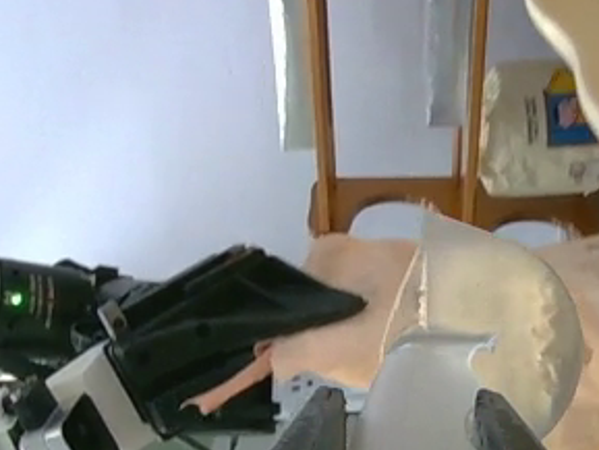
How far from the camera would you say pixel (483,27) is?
approximately 0.647 metres
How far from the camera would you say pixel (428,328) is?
approximately 0.162 metres
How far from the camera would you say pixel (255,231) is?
approximately 1.073 metres
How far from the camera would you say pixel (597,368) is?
approximately 0.343 metres
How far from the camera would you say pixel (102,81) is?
approximately 0.977 metres
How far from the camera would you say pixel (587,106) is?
approximately 0.331 metres
